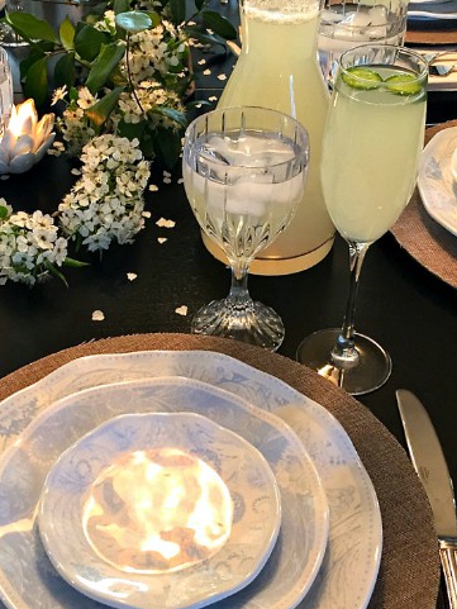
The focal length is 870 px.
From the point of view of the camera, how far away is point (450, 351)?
0.71 m

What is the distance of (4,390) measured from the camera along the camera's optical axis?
2.06ft

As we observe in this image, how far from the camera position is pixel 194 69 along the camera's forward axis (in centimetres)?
107

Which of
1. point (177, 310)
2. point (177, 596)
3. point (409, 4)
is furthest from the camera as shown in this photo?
point (409, 4)

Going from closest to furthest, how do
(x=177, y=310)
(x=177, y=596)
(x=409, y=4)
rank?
(x=177, y=596)
(x=177, y=310)
(x=409, y=4)

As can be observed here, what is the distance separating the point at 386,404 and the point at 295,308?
0.13 metres

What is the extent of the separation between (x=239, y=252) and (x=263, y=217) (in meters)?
0.04

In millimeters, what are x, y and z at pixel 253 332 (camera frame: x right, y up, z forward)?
(20, -22, 712)

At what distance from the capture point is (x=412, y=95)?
24.4 inches

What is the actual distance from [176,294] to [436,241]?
243 millimetres

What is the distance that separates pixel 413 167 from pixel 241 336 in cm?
19

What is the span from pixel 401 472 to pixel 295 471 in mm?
76

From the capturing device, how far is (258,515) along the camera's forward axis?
524 mm

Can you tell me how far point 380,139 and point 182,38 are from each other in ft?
1.19

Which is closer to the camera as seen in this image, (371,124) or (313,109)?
(371,124)

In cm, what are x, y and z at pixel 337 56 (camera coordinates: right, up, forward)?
(11, 24, 84)

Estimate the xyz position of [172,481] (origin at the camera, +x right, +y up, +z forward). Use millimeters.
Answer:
(-35, -111, 553)

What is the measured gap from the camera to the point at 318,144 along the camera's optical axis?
2.57 ft

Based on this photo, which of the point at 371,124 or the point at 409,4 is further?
the point at 409,4

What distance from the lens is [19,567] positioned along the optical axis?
1.62 feet

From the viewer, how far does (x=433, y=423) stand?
65 centimetres

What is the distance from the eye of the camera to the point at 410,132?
628 millimetres
